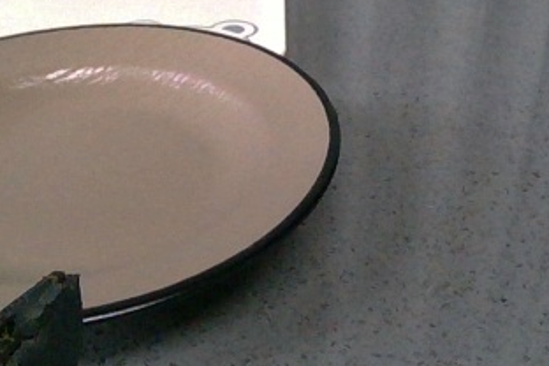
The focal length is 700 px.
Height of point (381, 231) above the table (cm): 0.0
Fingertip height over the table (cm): 12.8
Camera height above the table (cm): 19.8
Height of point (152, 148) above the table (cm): 2.0
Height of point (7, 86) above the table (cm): 3.6
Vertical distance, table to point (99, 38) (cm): 5.1
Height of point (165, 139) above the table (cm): 2.2
